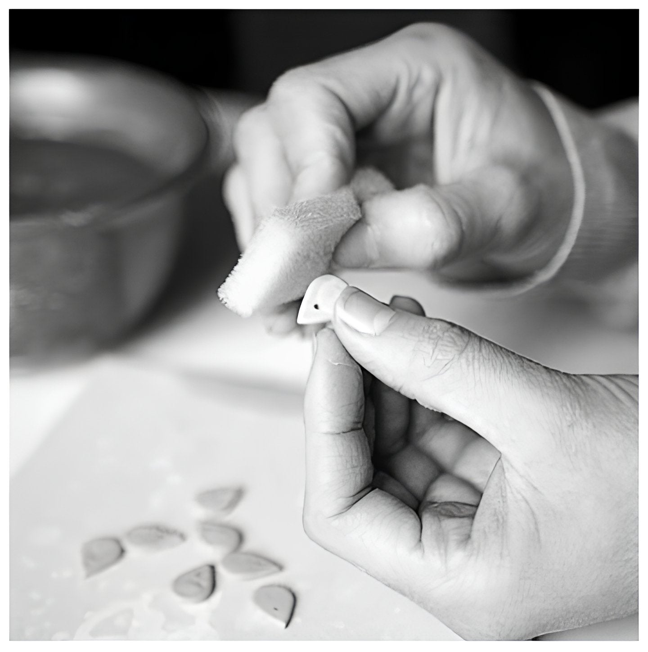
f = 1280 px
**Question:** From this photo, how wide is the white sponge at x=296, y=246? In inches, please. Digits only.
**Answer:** 1.0

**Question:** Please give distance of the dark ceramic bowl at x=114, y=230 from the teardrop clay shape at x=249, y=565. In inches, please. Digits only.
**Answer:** 5.4

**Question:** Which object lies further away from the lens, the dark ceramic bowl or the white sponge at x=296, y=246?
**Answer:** dark ceramic bowl

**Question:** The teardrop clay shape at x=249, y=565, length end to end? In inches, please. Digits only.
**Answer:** 0.8

